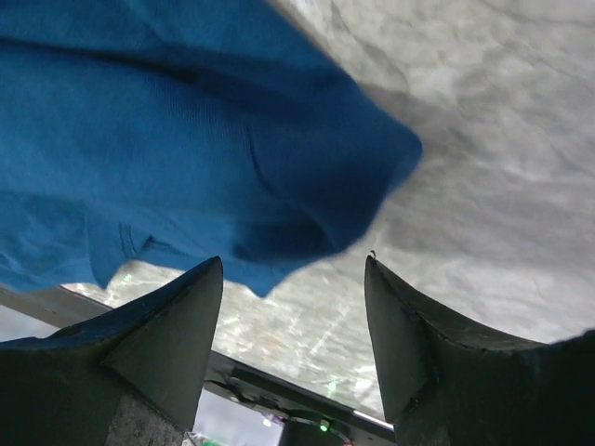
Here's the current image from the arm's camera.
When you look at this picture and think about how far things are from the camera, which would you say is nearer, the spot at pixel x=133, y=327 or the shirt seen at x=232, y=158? the spot at pixel x=133, y=327
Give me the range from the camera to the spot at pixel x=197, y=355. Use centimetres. ~11.5 cm
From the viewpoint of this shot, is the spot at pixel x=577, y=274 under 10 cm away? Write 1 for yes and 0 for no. 0
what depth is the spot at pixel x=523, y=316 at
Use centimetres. ~17.0 cm
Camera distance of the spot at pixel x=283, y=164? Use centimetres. ~12.1 cm
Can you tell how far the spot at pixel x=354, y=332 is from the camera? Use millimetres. ~227 mm
